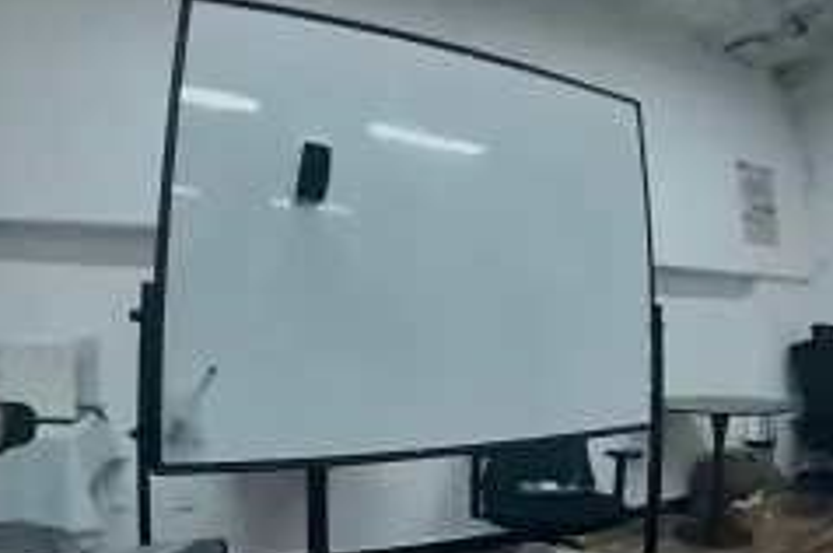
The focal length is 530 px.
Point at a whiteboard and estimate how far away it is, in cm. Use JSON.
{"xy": [411, 239], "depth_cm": 107.5}
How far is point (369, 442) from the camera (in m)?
1.002
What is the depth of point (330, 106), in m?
1.037
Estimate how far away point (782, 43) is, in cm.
308.3
